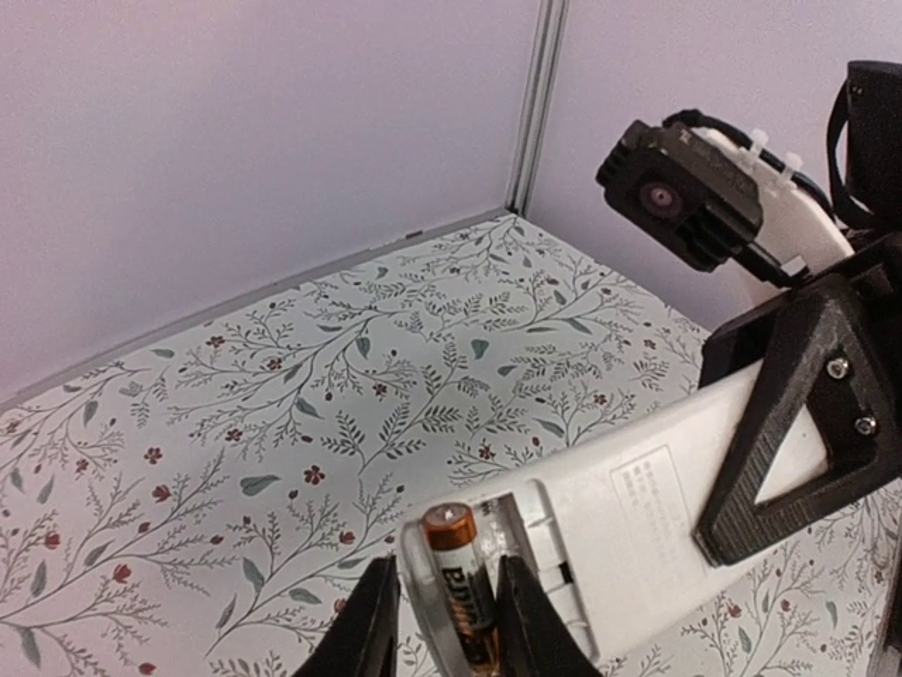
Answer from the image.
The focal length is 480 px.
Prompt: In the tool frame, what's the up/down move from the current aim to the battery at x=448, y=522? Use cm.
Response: up by 2.1

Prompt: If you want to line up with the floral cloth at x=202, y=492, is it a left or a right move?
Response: left

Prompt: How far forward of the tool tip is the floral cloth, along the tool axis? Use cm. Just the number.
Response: 18.2

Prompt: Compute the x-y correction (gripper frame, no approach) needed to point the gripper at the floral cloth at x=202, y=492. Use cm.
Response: left by 19.1 / down by 16.4

